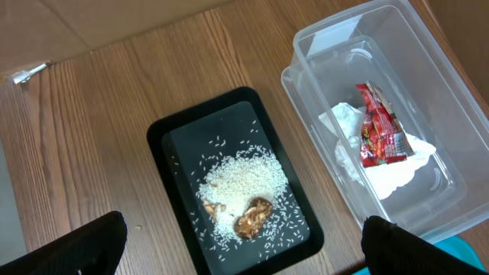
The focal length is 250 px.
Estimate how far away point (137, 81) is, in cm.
43.5
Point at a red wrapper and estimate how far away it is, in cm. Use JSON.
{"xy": [384, 148], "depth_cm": 36.0}
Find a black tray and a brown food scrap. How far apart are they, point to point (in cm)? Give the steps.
Black tray: at (225, 118), depth ~ 42.3 cm
Brown food scrap: at (248, 224), depth ~ 38.0 cm
Offset in the image plane ~ 17.2 cm
Depth offset = 42.3 - 38.0 = 4.3 cm
Distance = sqrt(offset in the image plane**2 + depth offset**2) = sqrt(17.2**2 + 4.3**2) = 17.7 cm
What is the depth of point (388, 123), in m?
0.36
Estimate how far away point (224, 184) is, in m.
0.40
